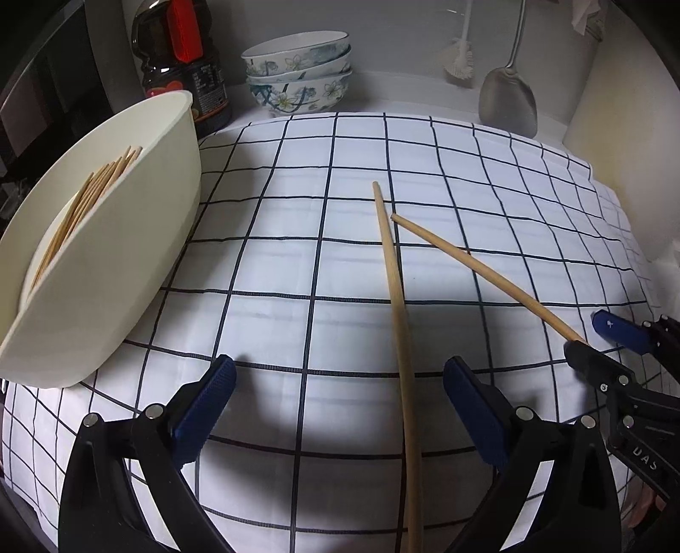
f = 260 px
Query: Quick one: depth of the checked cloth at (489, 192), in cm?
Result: 18.4 centimeters
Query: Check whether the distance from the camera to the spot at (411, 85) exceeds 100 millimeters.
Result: yep
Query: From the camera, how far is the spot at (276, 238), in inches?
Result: 6.1 inches
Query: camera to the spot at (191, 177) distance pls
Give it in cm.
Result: 13.6 centimeters
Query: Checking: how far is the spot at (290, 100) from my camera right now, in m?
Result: 0.206 meters
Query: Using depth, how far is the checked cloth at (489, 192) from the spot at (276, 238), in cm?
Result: 17.4 centimeters
